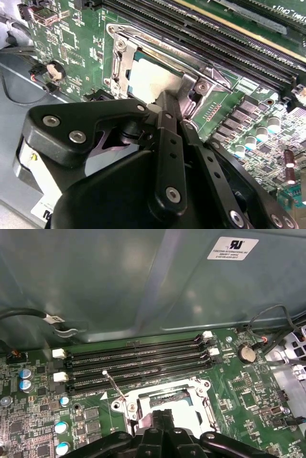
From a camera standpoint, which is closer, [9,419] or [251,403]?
[9,419]

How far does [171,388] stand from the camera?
0.186 meters

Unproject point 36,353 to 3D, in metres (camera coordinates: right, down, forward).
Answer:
(-0.104, 0.007, 0.169)

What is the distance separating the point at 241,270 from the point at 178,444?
0.128m

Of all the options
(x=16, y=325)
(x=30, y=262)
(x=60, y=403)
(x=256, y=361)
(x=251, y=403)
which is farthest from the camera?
(x=256, y=361)

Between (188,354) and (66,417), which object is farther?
(188,354)

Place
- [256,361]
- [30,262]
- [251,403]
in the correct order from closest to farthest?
[30,262] → [251,403] → [256,361]

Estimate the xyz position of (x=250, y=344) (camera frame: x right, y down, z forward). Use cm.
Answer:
(12.5, -0.2, 23.9)

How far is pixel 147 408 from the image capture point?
0.549 feet

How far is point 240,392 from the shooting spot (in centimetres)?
20.7

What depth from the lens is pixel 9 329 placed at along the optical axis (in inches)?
5.35

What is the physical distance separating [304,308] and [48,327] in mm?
311

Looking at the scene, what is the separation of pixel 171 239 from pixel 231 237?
0.121 feet

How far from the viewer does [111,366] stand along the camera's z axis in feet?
0.591

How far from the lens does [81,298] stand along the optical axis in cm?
13.3

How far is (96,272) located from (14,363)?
0.113 m

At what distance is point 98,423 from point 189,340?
4.94 inches

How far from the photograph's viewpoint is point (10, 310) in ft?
0.383

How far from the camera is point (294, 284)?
185 mm

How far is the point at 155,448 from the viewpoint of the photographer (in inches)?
3.05

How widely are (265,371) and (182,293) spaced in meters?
0.155

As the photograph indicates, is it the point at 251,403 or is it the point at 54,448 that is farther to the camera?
the point at 251,403

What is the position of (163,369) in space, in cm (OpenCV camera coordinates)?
(1.1, 2.3, 19.2)
